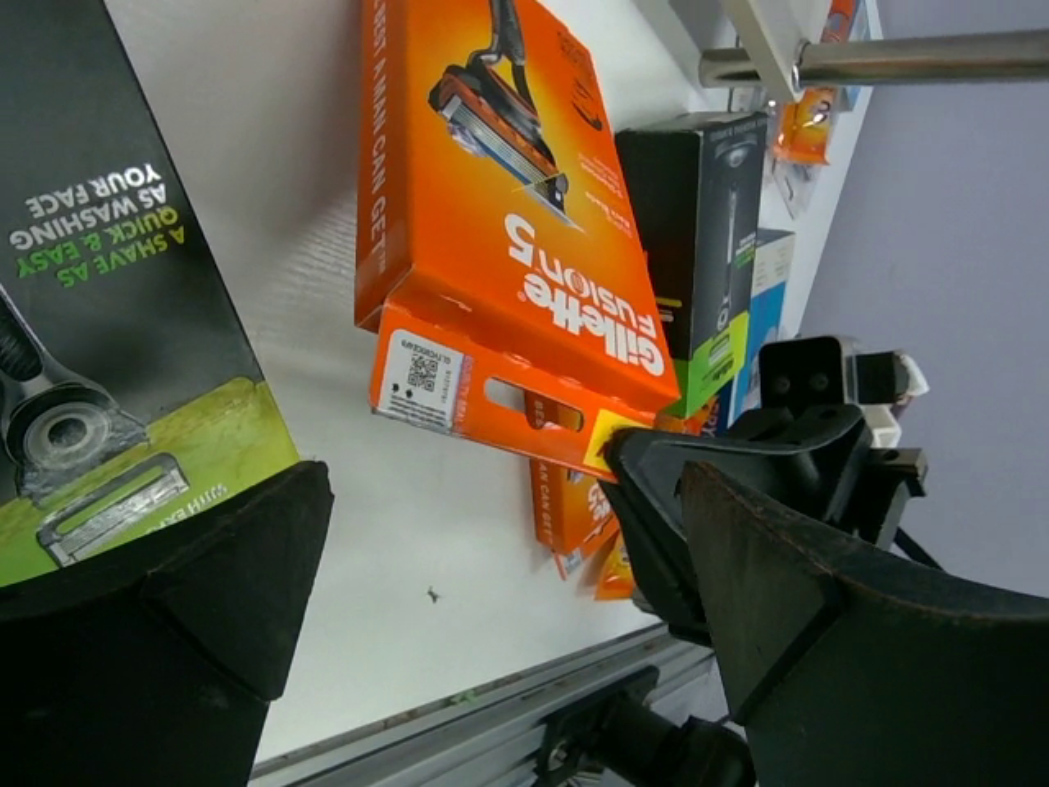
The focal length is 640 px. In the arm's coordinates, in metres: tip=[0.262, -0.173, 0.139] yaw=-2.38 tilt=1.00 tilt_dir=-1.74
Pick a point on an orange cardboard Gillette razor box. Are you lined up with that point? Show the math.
Orange cardboard Gillette razor box: at (504, 274)
Where the gripper would land if it went straight down: (225, 368)
Error right in the picture ≈ 0.013 m
Error up in the picture ≈ 0.043 m
Picture right, in the arm's axes = (cos(yaw), sin(yaw)) = (cos(-2.38), sin(-2.38)) = (-0.724, -0.690)
Picture up, in the arm's axes = (-sin(yaw), cos(yaw)) = (0.690, -0.724)
Move = error right · picture right + error up · picture up = 0.013 · (-0.724, -0.690) + 0.043 · (0.690, -0.724) = (0.020, -0.040) m
Goal = tip + move = (0.262, -0.173) + (0.020, -0.040) = (0.282, -0.213) m
Distance to move = √(0.020² + (-0.040)²) = 0.045 m
Lined up (within 0.02 m)? 0.045 ≥ 0.02, so no
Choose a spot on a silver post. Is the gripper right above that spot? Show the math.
Silver post: at (992, 56)
Where the gripper would land if it went straight down: (225, 368)
Error right in the picture ≈ 0.347 m
Error up in the picture ≈ 0.116 m
Picture right, in the arm's axes = (cos(yaw), sin(yaw)) = (cos(-2.38), sin(-2.38)) = (-0.724, -0.690)
Picture up, in the arm's axes = (-sin(yaw), cos(yaw)) = (0.690, -0.724)
Move = error right · picture right + error up · picture up = 0.347 · (-0.724, -0.690) + 0.116 · (0.690, -0.724) = (-0.171, -0.323) m
Goal = tip + move = (0.262, -0.173) + (-0.171, -0.323) = (0.091, -0.496) m
Distance to move = √((-0.171)² + (-0.323)²) = 0.365 m
Lined up (within 0.02 m)? 0.365 ≥ 0.02, so no
